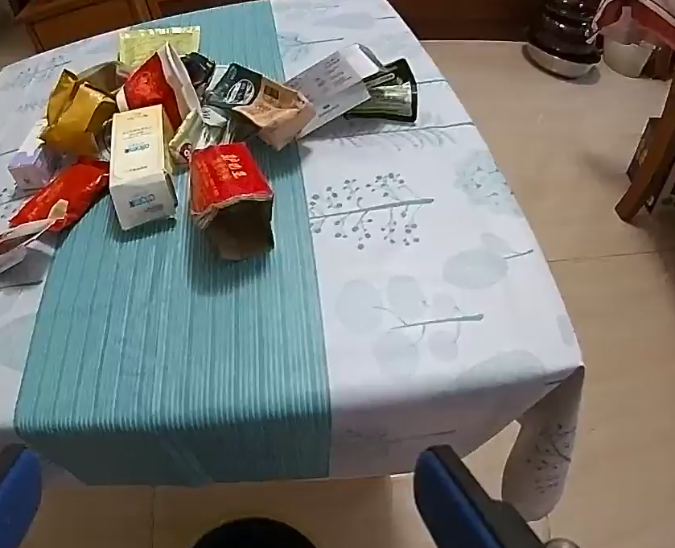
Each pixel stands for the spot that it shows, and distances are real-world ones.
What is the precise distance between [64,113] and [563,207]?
1.291 metres

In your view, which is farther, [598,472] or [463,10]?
[463,10]

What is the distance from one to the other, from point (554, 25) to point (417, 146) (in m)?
1.725

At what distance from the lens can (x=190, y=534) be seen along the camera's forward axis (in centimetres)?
80.4

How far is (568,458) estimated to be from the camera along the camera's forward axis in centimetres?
38.1

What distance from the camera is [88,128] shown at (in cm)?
43.3

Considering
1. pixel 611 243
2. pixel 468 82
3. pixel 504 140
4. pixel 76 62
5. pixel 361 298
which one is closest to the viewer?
pixel 361 298

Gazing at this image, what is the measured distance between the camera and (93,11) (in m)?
1.450

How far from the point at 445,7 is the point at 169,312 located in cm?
193.8

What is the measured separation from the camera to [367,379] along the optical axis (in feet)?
1.012

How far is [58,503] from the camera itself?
817mm

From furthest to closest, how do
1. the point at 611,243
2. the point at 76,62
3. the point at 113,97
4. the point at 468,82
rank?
the point at 468,82
the point at 611,243
the point at 76,62
the point at 113,97

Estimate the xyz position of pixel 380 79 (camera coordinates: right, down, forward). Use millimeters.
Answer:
(48, -186, 449)

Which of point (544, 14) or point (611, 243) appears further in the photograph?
point (544, 14)

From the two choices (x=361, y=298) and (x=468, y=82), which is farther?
(x=468, y=82)

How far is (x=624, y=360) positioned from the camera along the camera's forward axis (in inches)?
40.22

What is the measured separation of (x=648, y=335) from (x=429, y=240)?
1012 mm

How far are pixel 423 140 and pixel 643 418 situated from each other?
2.962 feet

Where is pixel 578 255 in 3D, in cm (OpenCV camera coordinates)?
(65.2, -5.8, 121.1)

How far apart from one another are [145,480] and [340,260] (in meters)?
0.246

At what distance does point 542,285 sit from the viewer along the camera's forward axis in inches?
13.88

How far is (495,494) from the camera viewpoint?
852 millimetres

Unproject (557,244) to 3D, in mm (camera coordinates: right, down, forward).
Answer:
(598, -86, 1230)
